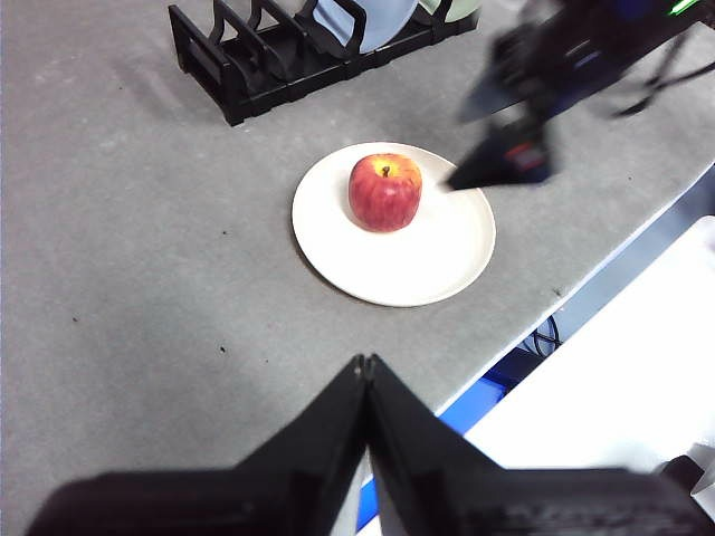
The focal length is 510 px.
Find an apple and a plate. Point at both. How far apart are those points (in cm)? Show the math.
Apple: pixel (385, 181), depth ~ 47.0 cm
Plate: pixel (418, 265), depth ~ 48.9 cm
Difference in the image plane ~ 8.4 cm
Depth difference = 48.9 - 47.0 = 1.9 cm
Distance = sqrt(difference in the image plane**2 + depth difference**2) = sqrt(8.4**2 + 1.9**2) = 8.6 cm
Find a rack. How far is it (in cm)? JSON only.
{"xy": [266, 67], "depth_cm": 54.5}
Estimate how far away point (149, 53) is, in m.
0.615
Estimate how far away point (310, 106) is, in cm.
60.1
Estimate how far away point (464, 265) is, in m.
0.491
